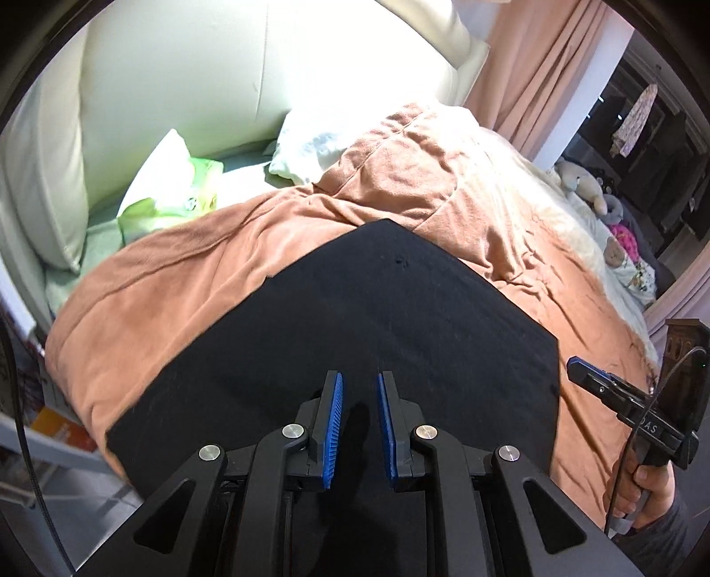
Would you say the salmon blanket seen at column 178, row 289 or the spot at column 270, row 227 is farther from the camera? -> spot at column 270, row 227
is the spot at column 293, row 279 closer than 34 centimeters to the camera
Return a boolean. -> True
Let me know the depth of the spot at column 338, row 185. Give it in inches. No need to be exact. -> 14
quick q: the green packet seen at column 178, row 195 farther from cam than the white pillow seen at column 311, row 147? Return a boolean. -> False
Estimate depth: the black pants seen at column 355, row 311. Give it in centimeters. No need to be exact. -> 17
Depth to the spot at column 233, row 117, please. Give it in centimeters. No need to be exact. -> 28
